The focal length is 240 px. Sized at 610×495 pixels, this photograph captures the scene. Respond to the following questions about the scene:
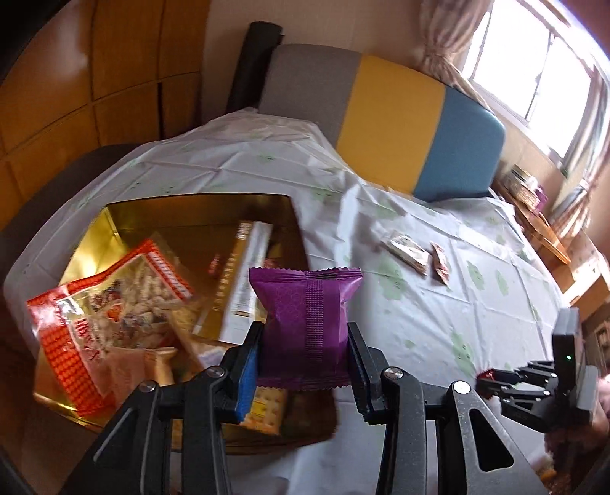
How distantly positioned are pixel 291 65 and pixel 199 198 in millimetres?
877

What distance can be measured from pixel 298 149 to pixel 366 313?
1.405 feet

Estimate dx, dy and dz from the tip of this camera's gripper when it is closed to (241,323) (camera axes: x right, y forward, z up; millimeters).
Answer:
(-49, 49, -12)

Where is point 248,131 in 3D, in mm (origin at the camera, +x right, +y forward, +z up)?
(-165, 604, 403)

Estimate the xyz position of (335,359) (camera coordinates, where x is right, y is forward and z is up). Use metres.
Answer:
(0.014, 0.095, -0.040)

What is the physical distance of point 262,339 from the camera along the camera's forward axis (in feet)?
0.33

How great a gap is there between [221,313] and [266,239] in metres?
0.11

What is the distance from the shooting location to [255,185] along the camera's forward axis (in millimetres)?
390

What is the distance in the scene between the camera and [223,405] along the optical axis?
61 mm

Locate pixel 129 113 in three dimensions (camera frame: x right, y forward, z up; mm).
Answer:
(-734, 621, 645)

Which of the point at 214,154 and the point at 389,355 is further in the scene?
the point at 214,154

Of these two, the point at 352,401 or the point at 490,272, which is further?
the point at 490,272

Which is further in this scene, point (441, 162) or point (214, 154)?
point (441, 162)

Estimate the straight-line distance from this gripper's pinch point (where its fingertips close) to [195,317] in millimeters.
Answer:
105

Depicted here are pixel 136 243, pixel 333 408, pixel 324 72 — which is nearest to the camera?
pixel 333 408

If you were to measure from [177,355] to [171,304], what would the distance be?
0.06 metres

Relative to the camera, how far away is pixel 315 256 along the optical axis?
30.0 centimetres

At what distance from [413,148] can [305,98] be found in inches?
19.60

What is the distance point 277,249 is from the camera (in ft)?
0.98

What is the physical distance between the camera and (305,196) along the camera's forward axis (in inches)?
15.25

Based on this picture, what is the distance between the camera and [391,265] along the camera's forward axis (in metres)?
0.32

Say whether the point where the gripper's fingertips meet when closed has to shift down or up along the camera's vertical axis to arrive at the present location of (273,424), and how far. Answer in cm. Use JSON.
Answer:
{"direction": "down", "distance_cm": 8.6}

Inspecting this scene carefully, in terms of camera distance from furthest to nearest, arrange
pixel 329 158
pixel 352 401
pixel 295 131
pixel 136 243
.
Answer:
1. pixel 295 131
2. pixel 329 158
3. pixel 136 243
4. pixel 352 401

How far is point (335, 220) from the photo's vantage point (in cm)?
35.1

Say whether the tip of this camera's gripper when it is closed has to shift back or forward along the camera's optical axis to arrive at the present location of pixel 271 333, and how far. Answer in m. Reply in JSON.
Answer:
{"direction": "back", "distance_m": 0.033}

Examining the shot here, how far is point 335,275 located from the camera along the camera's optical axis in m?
0.11

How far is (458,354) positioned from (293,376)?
0.26 metres
